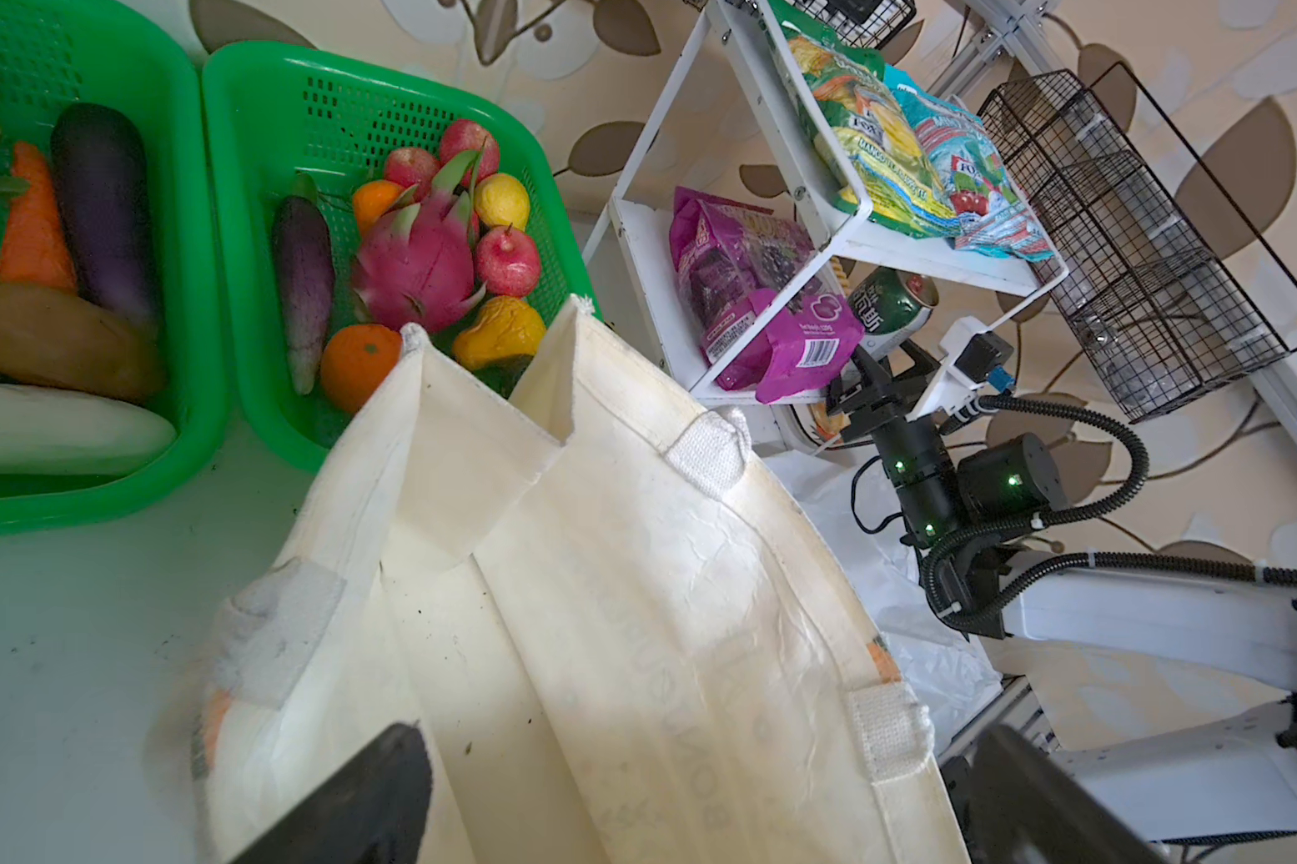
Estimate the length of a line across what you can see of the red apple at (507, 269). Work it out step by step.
Real span: about 6.1 cm
Edges: (507, 226), (507, 294)
Span in the image = 294 - 226 = 68 px
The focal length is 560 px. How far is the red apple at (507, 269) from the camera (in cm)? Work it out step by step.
Distance = focal length * real span / span in the image = 560 * 6.1 / 68 = 50.2 cm
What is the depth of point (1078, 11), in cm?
67.8
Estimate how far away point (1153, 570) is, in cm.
41.4
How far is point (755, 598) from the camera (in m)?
0.329
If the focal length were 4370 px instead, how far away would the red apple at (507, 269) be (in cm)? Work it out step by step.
Distance = focal length * real span / span in the image = 4370 * 6.1 / 68 = 392.0 cm
